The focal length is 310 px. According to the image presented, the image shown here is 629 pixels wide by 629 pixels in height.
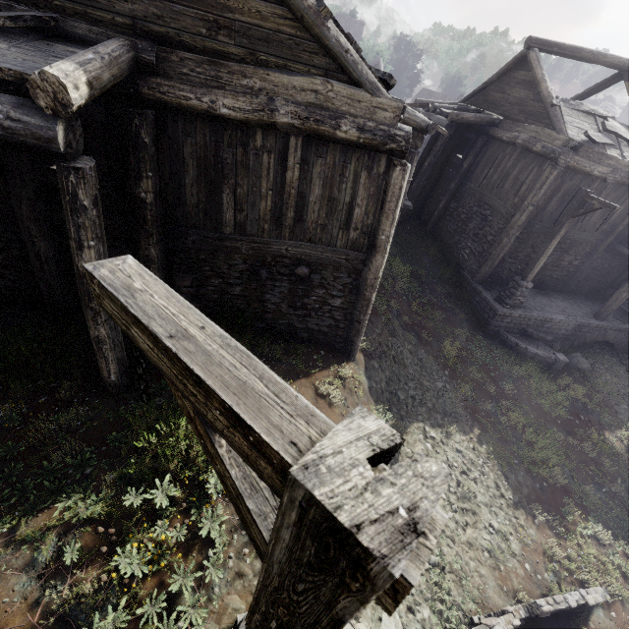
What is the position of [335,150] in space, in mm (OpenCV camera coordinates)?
(395, -3061, 5883)

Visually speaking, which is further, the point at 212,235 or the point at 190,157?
the point at 212,235

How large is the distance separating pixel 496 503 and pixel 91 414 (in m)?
9.92

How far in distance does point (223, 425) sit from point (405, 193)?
39.3 feet

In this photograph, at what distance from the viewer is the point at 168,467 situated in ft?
16.8

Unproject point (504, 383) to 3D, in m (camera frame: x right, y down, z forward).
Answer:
(7.01, 2.55, 11.59)

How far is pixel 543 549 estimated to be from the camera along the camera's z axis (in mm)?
7938

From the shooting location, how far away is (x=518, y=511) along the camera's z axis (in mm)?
8500

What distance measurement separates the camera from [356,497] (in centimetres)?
69

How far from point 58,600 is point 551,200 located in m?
17.3

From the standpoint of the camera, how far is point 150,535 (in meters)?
4.27

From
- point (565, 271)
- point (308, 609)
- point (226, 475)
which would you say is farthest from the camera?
point (565, 271)

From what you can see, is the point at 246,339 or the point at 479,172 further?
the point at 479,172

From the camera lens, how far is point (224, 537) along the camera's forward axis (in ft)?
14.8

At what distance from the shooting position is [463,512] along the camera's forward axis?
8.05m

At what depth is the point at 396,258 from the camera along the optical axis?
13398 mm

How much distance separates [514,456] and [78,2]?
1409 centimetres

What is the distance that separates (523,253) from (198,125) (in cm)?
1418

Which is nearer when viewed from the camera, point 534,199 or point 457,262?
point 534,199

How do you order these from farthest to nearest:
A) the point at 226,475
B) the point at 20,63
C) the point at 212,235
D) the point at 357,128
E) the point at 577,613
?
the point at 577,613
the point at 212,235
the point at 357,128
the point at 20,63
the point at 226,475

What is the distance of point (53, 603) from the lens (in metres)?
3.67

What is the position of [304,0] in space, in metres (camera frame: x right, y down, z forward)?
(-0.15, -4.59, 4.60)

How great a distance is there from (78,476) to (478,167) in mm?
18513
